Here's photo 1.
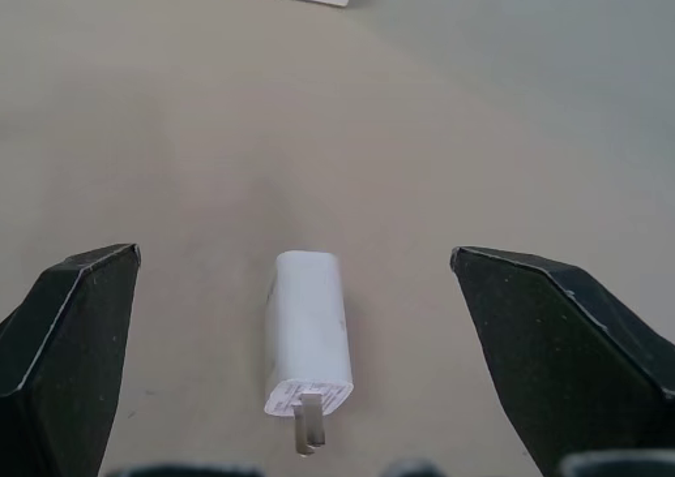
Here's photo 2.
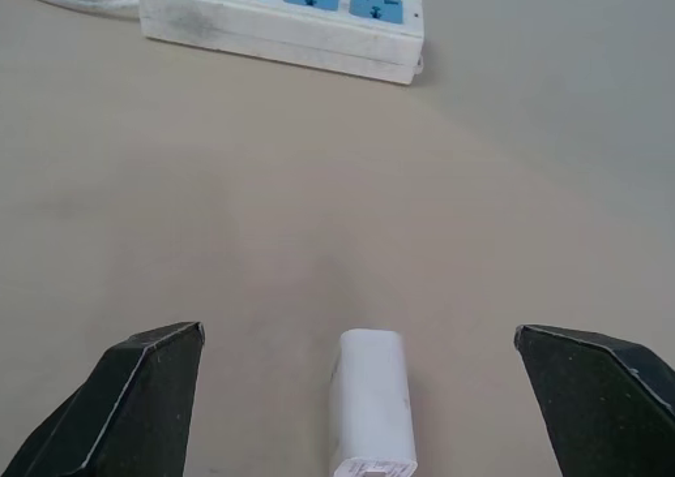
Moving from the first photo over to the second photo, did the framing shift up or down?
up
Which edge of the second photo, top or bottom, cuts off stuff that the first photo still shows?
bottom
